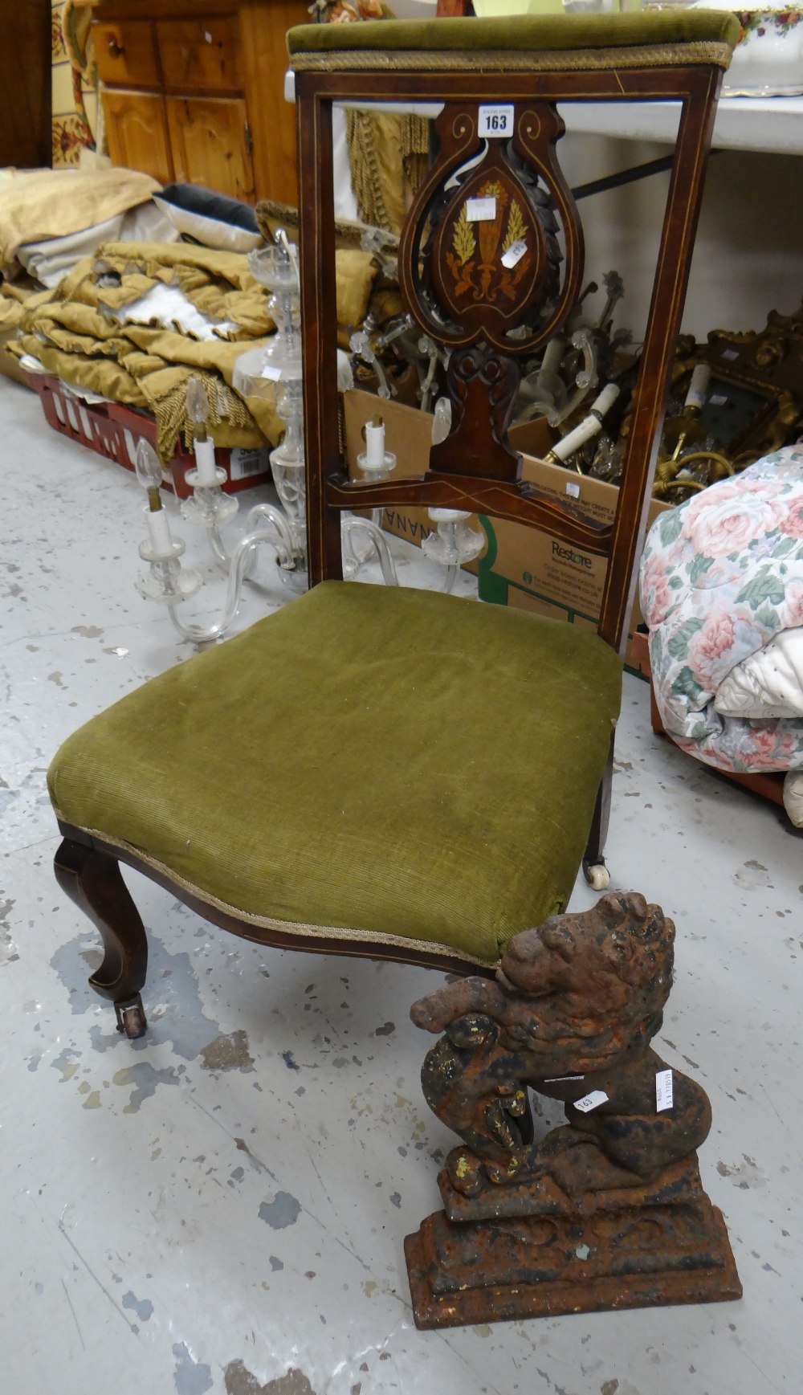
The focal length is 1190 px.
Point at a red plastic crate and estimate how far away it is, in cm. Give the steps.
Location: (128, 431)
Endpoints: (26, 378), (268, 482)
Span in the image = sqrt((268 - 26)^2 + (482 - 378)^2) = 263 px
Physical span ≈ 52.7 cm
Distance from the camera = focal length * physical span / span in the image = 1190 * 52.7 / 263 = 238.5 cm
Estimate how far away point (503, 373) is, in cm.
105.1
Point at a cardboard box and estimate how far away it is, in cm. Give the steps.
Location: (507, 541)
Endpoints: (346, 399), (639, 620)
Span in the image = sqrt((639 - 346)^2 + (620 - 399)^2) = 367 px
Physical span ≈ 53.8 cm
Distance from the camera = focal length * physical span / span in the image = 1190 * 53.8 / 367 = 174.4 cm
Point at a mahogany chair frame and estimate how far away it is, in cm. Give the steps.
Location: (446, 475)
Endpoints: (140, 1033), (607, 70)
Span in the image = sqrt((607 - 140)^2 + (1033 - 70)^2) = 1070 px
Physical span ≈ 93.2 cm
Distance from the camera = focal length * physical span / span in the image = 1190 * 93.2 / 1070 = 103.7 cm
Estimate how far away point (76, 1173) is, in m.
1.038
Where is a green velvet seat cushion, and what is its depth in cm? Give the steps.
Location: (363, 766)
Endpoints: (49, 783), (605, 753)
Span in the image = sqrt((605 - 49)^2 + (783 - 753)^2) = 557 px
Physical span ≈ 43.4 cm
Distance from the camera = focal length * physical span / span in the image = 1190 * 43.4 / 557 = 92.7 cm
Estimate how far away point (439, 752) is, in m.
0.927
